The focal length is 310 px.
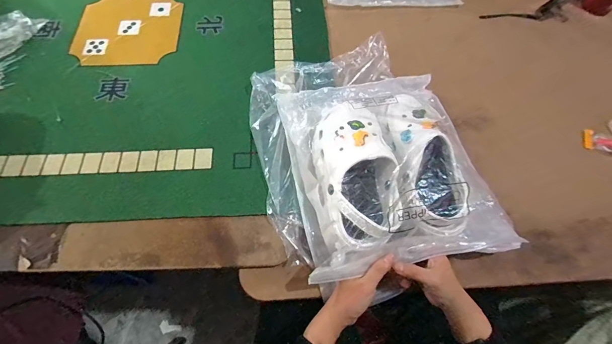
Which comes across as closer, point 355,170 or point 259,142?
point 355,170

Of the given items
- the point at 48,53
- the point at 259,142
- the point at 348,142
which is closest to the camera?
the point at 348,142

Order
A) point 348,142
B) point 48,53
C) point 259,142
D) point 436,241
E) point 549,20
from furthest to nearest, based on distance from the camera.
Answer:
point 549,20 → point 48,53 → point 259,142 → point 348,142 → point 436,241

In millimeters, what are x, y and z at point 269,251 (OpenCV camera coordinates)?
(-56, 121, 466)

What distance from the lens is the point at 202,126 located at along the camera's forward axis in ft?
1.802

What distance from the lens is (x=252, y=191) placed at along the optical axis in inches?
19.74

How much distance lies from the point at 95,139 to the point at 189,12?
1.130 feet

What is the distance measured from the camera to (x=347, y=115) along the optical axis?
1.611 feet

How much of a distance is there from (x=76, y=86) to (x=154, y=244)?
0.355m

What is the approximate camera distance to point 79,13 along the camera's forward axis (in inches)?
25.90

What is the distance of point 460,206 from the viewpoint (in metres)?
0.407

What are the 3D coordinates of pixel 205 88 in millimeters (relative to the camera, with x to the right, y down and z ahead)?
(-192, -159, 587)

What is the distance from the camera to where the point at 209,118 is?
21.95 inches

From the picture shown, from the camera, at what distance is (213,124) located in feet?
1.811

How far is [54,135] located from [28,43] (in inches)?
9.23

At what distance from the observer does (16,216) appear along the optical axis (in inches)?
18.64

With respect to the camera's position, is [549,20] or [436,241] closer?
[436,241]

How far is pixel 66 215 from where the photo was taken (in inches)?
18.76

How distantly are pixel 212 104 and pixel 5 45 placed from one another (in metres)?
0.427

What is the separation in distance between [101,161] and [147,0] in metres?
0.393

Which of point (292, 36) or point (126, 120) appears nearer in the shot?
point (126, 120)

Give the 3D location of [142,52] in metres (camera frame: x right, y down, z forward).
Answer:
(-0.330, -0.242, 0.621)

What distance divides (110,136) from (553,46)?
0.987 meters
